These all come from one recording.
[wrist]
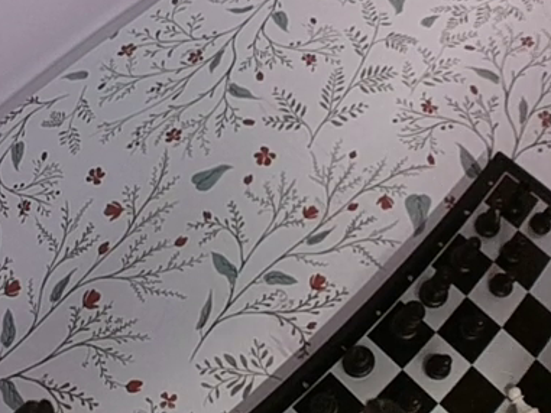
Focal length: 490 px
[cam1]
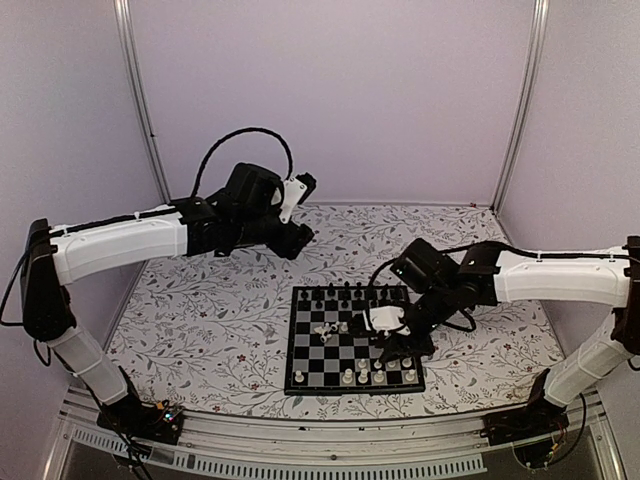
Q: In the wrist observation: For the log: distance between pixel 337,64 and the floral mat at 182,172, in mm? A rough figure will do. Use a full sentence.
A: A string stretched from pixel 337,64 to the floral mat at 182,172 would measure 165 millimetres.
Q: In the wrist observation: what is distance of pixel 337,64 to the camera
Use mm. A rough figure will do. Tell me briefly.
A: The camera sees pixel 337,64 at a depth of 418 millimetres.
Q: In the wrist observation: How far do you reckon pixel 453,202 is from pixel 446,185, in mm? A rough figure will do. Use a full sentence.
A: Pixel 446,185 lies at a distance from pixel 453,202 of about 15 millimetres.
